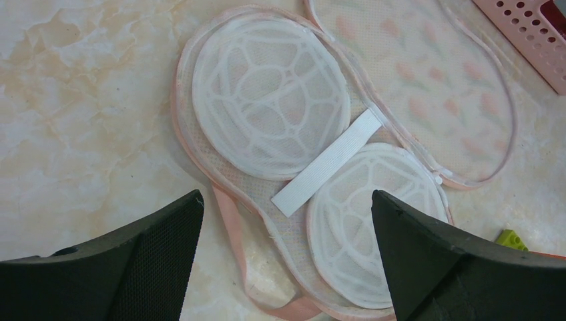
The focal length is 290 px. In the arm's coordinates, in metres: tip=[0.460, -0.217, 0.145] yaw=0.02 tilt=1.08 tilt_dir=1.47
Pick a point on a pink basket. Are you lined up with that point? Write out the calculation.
Pink basket: at (517, 17)
Spot straight below the gripper: (259, 205)
Offset right in the picture ≈ 0.317 m
Offset up in the picture ≈ 0.238 m
Picture right, in the arm's axes = (cos(yaw), sin(yaw)) = (cos(0.02), sin(0.02)) = (1.000, 0.020)
Picture up, in the arm's axes = (-sin(yaw), cos(yaw)) = (-0.020, 1.000)
Move = offset right × picture right + offset up × picture up = 0.317 × (1.000, 0.020) + 0.238 × (-0.020, 1.000) = (0.312, 0.244) m
Goal = tip + move = (0.460, -0.217) + (0.312, 0.244) = (0.772, 0.027) m
Distance to move = √(0.312² + 0.244²) = 0.396 m
Lined up (within 0.02 m)? 0.396 ≥ 0.02, so no
